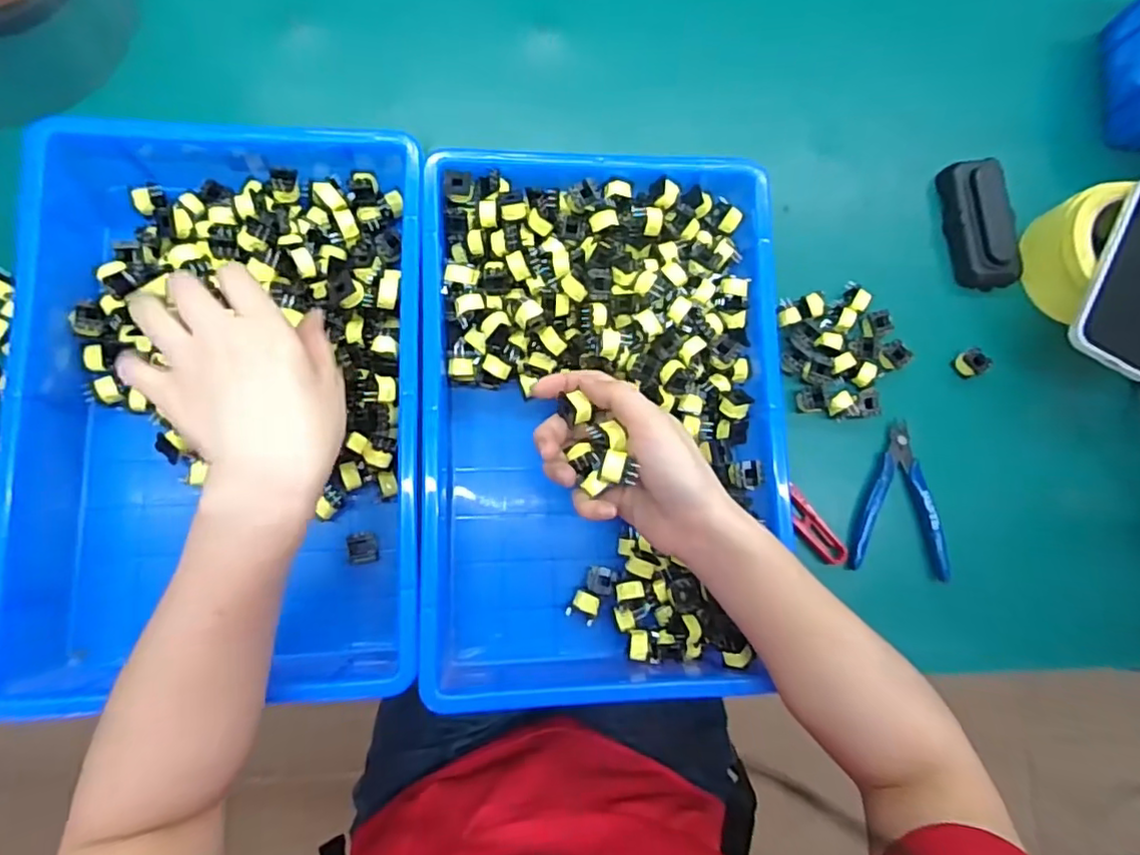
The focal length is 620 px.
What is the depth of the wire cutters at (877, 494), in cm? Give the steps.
Endpoints: (892, 421), (945, 581)
Physical size ≈ 13.3 cm
Size in the image = sqrt((945 - 892)^2 + (581 - 421)^2) = 169 px
Depth = focal length * physical size / size in the image = 620 * 13.3 / 169 = 48.8 cm
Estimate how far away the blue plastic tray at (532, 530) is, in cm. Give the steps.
Endpoints: (609, 157), (605, 700)
Physical size ≈ 38.7 cm
Size in the image = sqrt((609 - 605)^2 + (700 - 157)^2) = 543 px
Depth = focal length * physical size / size in the image = 620 * 38.7 / 543 = 44.2 cm
